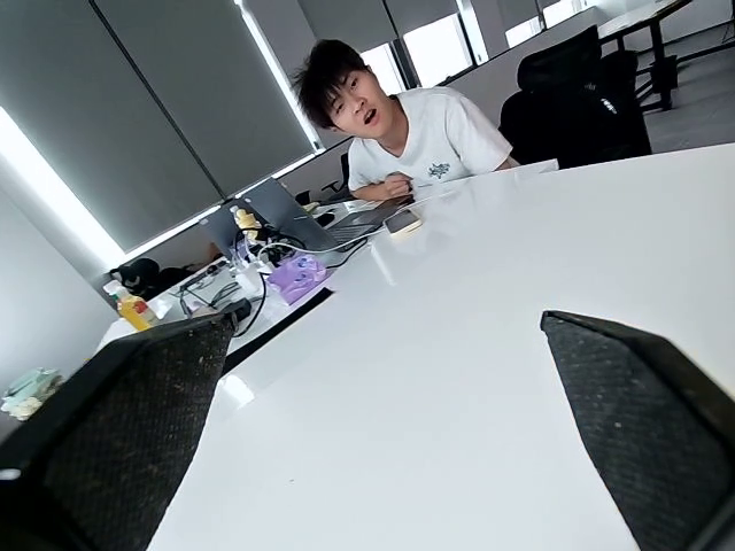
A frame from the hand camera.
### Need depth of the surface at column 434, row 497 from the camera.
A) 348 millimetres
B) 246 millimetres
B) 246 millimetres

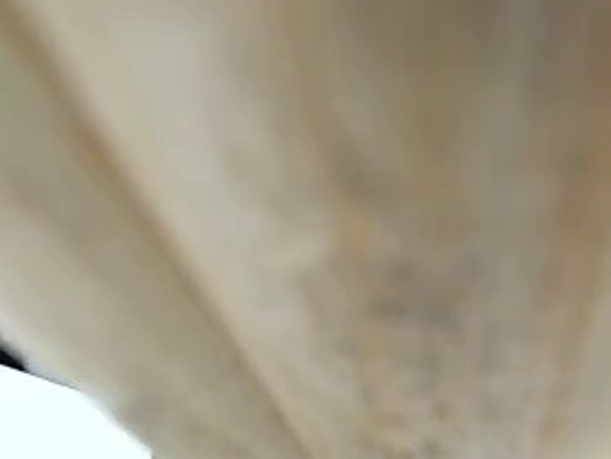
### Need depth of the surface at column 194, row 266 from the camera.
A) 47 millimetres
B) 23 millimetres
A) 47 millimetres

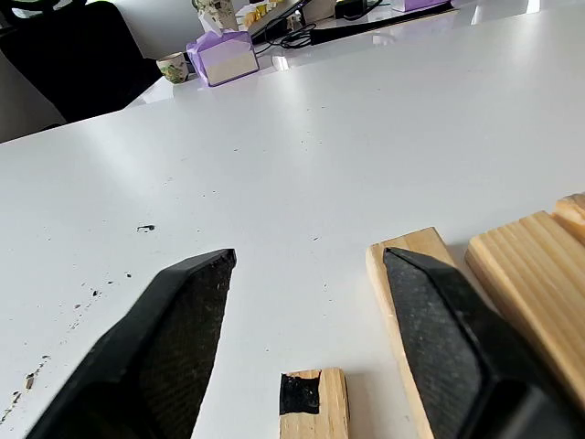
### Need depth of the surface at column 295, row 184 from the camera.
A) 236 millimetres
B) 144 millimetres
A) 236 millimetres

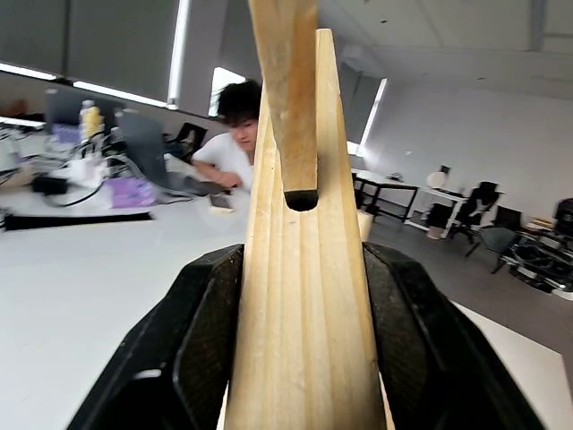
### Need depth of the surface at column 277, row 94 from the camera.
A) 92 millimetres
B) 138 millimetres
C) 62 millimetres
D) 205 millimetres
C) 62 millimetres

